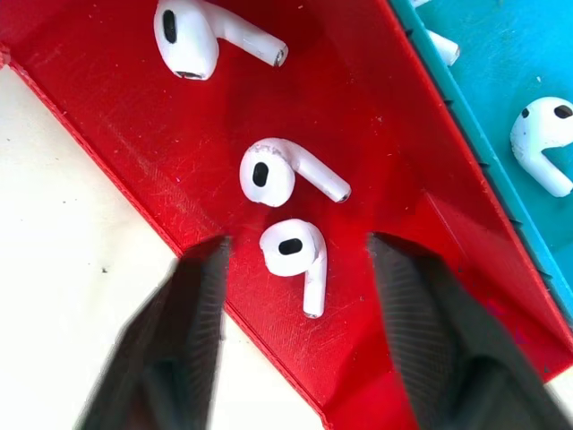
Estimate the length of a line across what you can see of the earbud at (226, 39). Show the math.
Real span ≈ 3.6 cm
Edges: (156, 39), (278, 39)
Span in pixels = 278 − 156 = 122 px
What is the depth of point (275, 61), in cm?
11.0
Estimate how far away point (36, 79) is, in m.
0.106
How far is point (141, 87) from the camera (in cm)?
11.1
